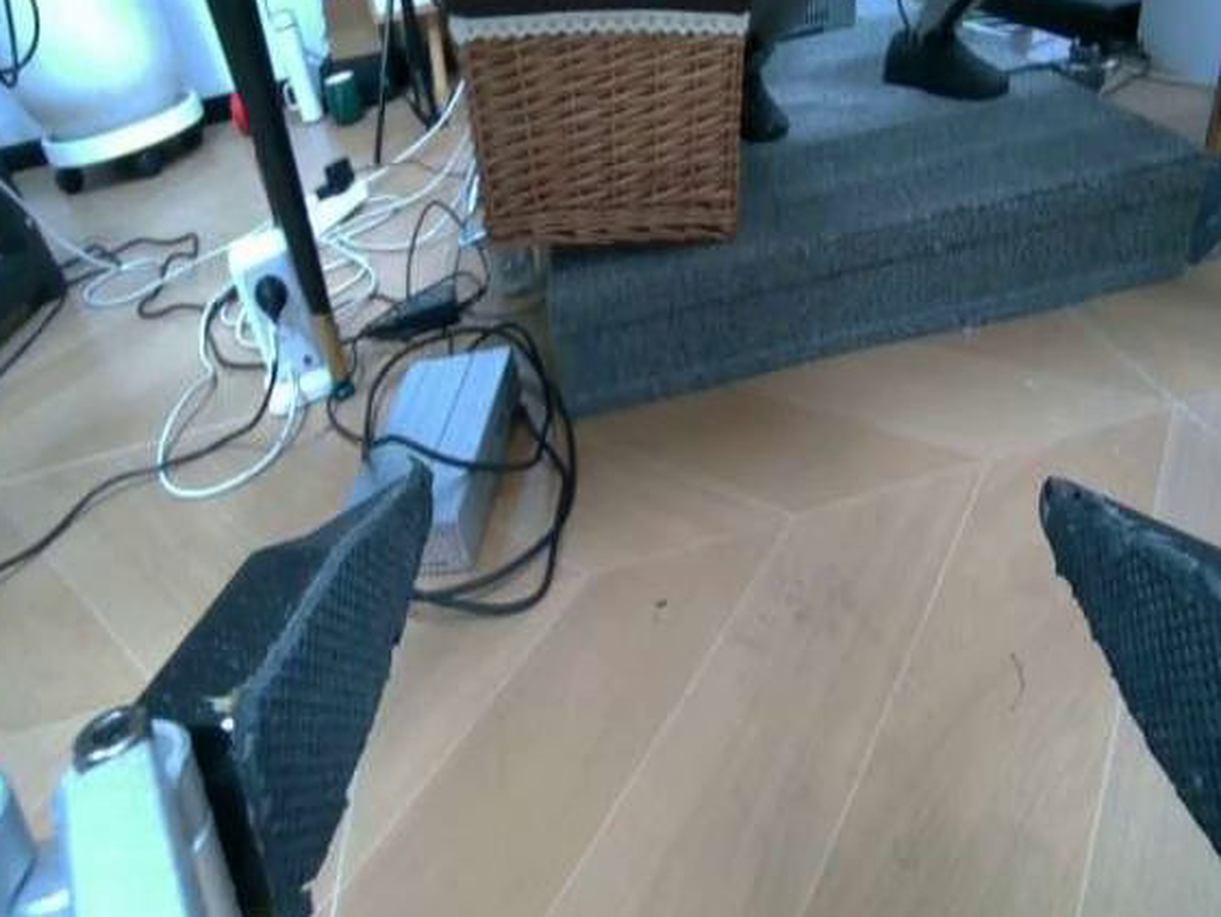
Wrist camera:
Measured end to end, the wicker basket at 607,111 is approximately 28.5 centimetres.
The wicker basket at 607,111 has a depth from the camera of 75.1 centimetres.
